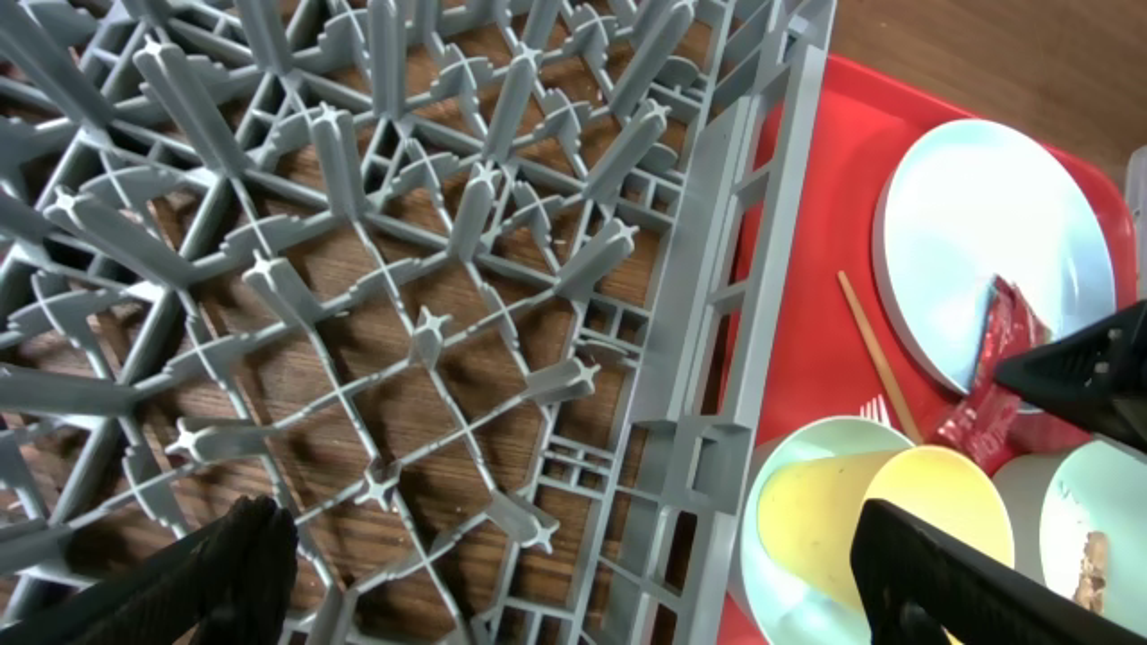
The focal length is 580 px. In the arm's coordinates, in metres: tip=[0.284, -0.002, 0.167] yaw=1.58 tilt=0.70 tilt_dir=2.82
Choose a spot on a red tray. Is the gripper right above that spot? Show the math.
Red tray: pixel (873, 117)
Where the gripper would land: (465, 473)
Offset right in the picture: about 0.248 m
Offset up in the picture: about 0.221 m
Picture right, in the arm's axes = (cos(yaw), sin(yaw)) = (cos(1.58), sin(1.58)) = (-0.009, 1.000)
Picture up, in the arm's axes = (-sin(yaw), cos(yaw)) = (-1.000, -0.009)
Move = offset right * picture right + offset up * picture up = 0.248 * (-0.009, 1.000) + 0.221 * (-1.000, -0.009) = (-0.223, 0.246) m
Goal = tip + move = (0.284, -0.002) + (-0.223, 0.246) = (0.061, 0.244) m
Distance to move = sqrt((-0.223)^2 + 0.246^2) = 0.332 m
Lined up (within 0.02 m)? 0.332 >= 0.02, so no
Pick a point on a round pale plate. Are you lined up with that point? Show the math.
Round pale plate: pixel (986, 215)
Where the gripper would land: (465, 473)
Offset right in the picture: about 0.329 m
Offset up in the picture: about 0.162 m
Picture right, in the arm's axes = (cos(yaw), sin(yaw)) = (cos(1.58), sin(1.58)) = (-0.009, 1.000)
Picture up, in the arm's axes = (-sin(yaw), cos(yaw)) = (-1.000, -0.009)
Move = offset right * picture right + offset up * picture up = 0.329 * (-0.009, 1.000) + 0.162 * (-1.000, -0.009) = (-0.165, 0.328) m
Goal = tip + move = (0.284, -0.002) + (-0.165, 0.328) = (0.119, 0.326) m
Distance to move = sqrt((-0.165)^2 + 0.328^2) = 0.367 m
Lined up (within 0.02 m)? 0.367 >= 0.02, so no
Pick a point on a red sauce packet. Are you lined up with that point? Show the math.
Red sauce packet: pixel (986, 430)
Where the gripper would land: (465, 473)
Offset right in the picture: about 0.306 m
Offset up in the picture: about 0.023 m
Picture right, in the arm's axes = (cos(yaw), sin(yaw)) = (cos(1.58), sin(1.58)) = (-0.009, 1.000)
Picture up, in the arm's axes = (-sin(yaw), cos(yaw)) = (-1.000, -0.009)
Move = offset right * picture right + offset up * picture up = 0.306 * (-0.009, 1.000) + 0.023 * (-1.000, -0.009) = (-0.026, 0.306) m
Goal = tip + move = (0.284, -0.002) + (-0.026, 0.306) = (0.258, 0.304) m
Distance to move = sqrt((-0.026)^2 + 0.306^2) = 0.307 m
Lined up (within 0.02 m)? 0.307 >= 0.02, so no
